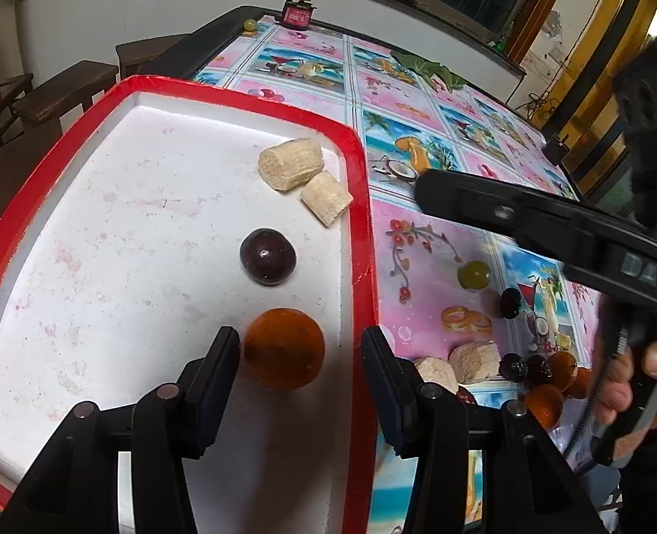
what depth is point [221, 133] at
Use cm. About 21.0 centimeters from the camera.
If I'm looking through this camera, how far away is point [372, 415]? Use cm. Approximately 12.2 centimeters.
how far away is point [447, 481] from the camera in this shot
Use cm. The camera is 4.9 centimeters from point [447, 481].
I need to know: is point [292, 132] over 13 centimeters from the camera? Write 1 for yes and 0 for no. 1
